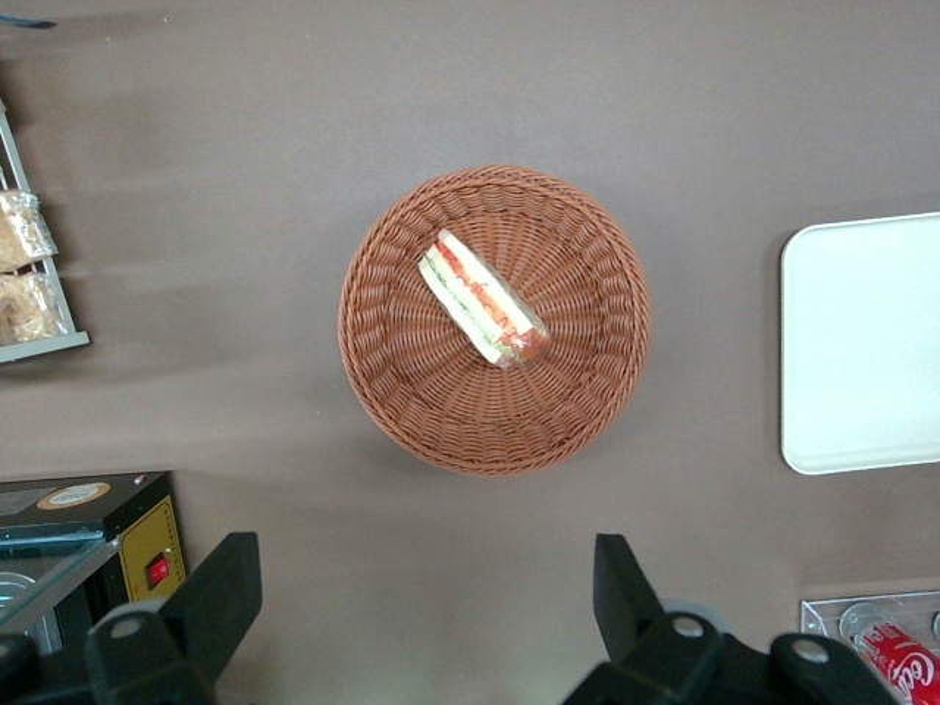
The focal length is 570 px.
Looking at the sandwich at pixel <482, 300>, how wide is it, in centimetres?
It measures about 6 centimetres.
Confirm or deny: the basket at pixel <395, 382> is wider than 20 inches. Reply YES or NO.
NO
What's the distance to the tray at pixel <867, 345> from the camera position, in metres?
It's about 0.59 metres away.
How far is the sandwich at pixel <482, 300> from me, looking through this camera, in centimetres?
Depth: 48 centimetres.
